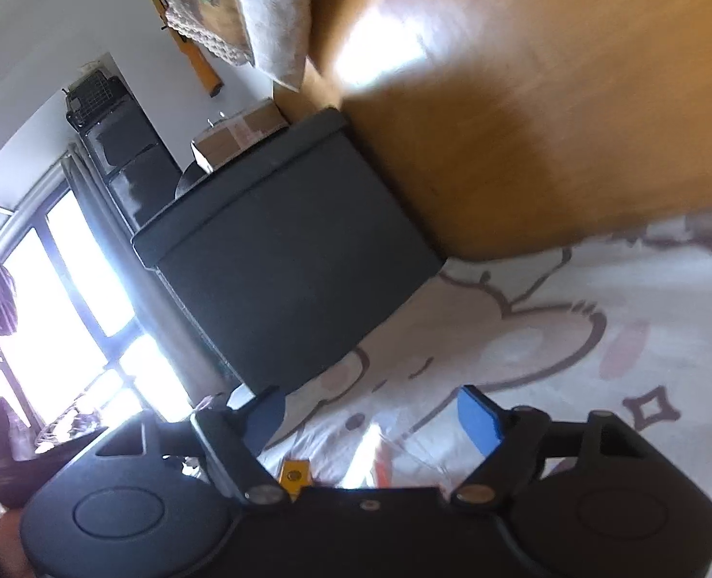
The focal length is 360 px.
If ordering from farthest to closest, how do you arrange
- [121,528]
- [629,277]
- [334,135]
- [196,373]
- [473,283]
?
[196,373]
[334,135]
[473,283]
[629,277]
[121,528]

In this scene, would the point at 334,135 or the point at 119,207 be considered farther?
the point at 119,207

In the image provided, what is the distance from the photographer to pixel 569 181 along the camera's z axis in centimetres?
26.5

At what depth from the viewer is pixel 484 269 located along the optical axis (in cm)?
45.5

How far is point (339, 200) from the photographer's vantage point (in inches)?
20.44

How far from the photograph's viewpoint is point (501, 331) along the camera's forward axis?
31.0 cm

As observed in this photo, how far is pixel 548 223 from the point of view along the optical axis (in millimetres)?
322

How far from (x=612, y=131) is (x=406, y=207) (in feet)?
1.226

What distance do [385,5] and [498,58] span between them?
14.4 centimetres

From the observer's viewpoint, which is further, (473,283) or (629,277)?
(473,283)

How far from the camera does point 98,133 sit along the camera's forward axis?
1.117 metres

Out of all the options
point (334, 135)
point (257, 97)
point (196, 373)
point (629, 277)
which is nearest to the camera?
point (629, 277)

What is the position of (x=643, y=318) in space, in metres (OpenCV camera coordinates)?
(0.177, 0.016, 0.169)

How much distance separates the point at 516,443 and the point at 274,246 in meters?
0.464

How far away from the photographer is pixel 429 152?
41.6 centimetres

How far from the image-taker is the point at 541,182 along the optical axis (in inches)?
11.71

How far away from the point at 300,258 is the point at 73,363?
2148 mm

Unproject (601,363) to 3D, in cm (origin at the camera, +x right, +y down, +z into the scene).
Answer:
(14.6, 4.4, 17.5)

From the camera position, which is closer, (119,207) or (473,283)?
(473,283)

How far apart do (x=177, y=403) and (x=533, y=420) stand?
83.09 inches

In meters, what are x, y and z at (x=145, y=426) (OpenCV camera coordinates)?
(-0.055, 0.035, 0.077)

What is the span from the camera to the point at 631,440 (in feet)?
0.208

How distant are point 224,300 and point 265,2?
38.6 centimetres
